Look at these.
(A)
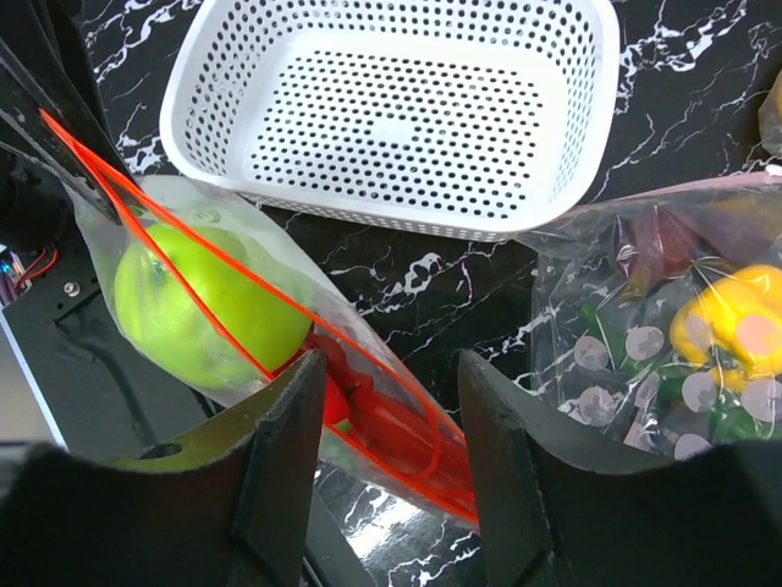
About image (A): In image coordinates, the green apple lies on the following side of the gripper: left.
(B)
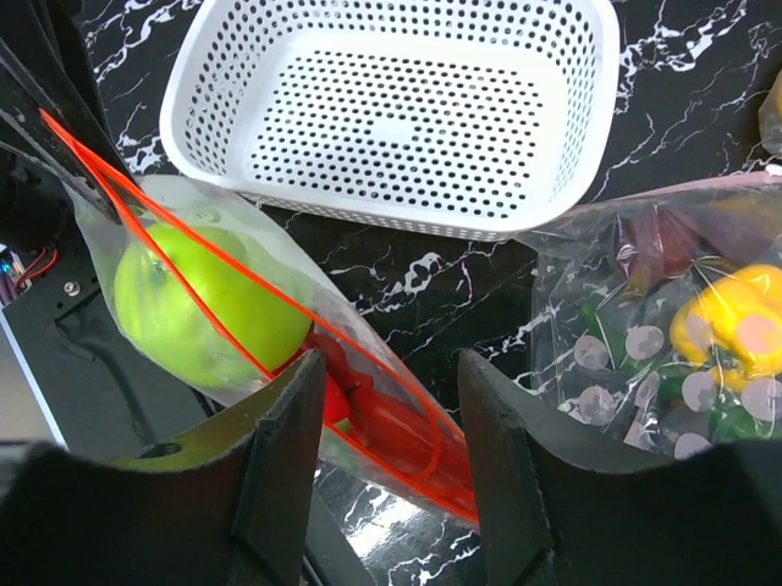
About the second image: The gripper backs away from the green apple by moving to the right.
